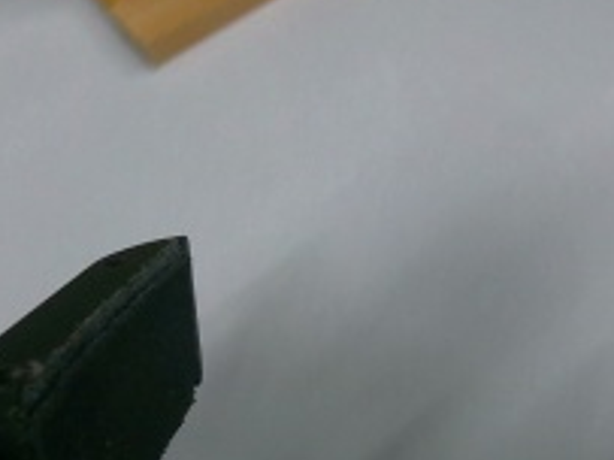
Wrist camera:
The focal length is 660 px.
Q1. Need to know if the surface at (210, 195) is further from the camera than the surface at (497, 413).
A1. yes

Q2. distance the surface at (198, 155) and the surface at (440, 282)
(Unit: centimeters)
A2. 7.5

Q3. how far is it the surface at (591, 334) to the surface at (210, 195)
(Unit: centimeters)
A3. 10.0

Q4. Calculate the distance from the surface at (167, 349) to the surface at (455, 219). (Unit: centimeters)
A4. 8.9

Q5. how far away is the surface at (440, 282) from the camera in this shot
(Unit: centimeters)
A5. 15.1

